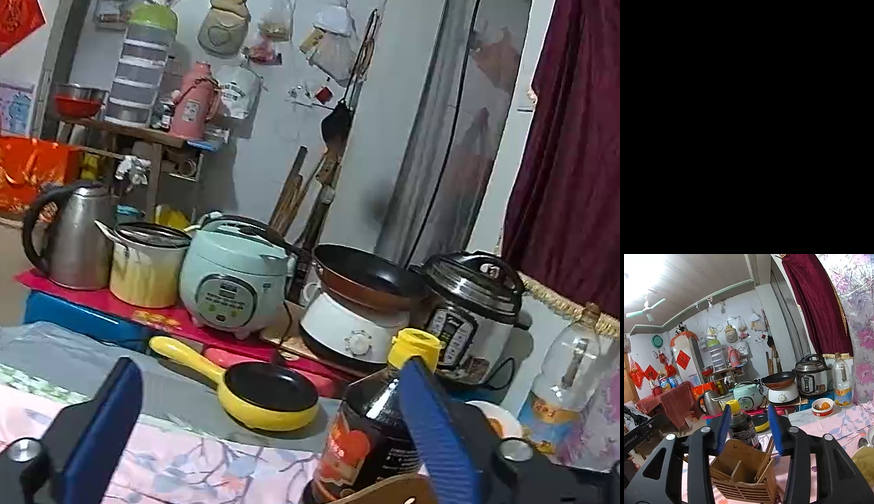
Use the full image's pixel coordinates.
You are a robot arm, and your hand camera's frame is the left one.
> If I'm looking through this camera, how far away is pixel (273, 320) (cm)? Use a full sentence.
In this image, the depth of pixel (273, 320) is roughly 88.8 cm.
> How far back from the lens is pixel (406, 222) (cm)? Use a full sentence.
Pixel (406, 222) has a depth from the camera of 228.1 cm.
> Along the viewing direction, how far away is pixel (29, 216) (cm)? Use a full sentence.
In camera coordinates, pixel (29, 216) has a depth of 76.0 cm.
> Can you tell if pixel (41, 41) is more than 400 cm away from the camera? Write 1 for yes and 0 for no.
0
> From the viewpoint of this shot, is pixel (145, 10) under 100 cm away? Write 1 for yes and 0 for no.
0
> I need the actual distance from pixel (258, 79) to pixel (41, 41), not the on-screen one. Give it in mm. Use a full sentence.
distance from pixel (258, 79) to pixel (41, 41) is roughly 1188 mm
